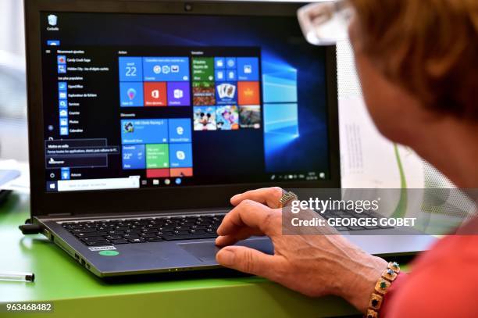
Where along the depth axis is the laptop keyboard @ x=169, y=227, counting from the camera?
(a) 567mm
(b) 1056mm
b
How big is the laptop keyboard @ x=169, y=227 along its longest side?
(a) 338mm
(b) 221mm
a
